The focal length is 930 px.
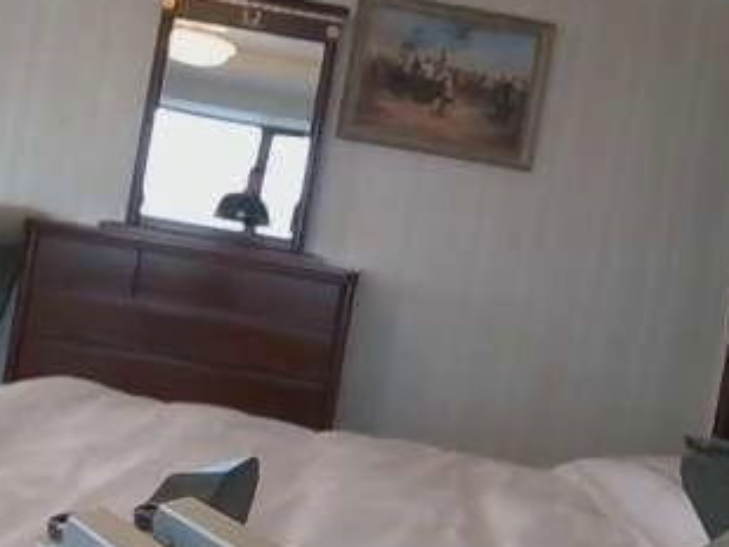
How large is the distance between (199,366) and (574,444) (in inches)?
60.50

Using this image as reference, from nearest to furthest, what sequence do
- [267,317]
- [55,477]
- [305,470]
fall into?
[55,477] < [305,470] < [267,317]

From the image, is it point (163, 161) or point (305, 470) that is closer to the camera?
point (305, 470)

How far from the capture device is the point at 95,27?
143.44 inches

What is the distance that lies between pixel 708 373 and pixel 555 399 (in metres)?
0.640

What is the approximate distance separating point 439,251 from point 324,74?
32.54 inches

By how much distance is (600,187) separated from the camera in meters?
3.692

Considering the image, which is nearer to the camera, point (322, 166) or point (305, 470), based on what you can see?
point (305, 470)

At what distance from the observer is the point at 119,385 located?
3.212 metres

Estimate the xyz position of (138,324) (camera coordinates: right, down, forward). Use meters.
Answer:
(-0.764, 0.172, 3.217)

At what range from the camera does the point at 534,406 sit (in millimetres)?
3712

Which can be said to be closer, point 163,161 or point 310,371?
point 310,371

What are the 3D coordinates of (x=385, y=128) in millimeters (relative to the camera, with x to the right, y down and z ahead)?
(88, -572, 3668)

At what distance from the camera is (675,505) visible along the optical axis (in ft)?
4.520

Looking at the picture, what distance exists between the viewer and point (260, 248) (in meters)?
3.603

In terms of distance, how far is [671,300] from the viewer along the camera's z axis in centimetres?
370.6

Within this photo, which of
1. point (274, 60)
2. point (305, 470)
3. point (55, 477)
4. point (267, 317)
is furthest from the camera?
point (274, 60)

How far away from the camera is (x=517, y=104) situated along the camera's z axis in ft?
12.047

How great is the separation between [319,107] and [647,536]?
258.6 cm

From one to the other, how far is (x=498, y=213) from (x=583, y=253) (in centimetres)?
38.0

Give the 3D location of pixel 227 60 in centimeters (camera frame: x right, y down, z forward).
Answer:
(-52.4, -82.6, 362.7)

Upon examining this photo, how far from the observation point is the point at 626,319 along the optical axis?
12.159 ft

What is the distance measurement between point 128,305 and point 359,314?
0.919 m
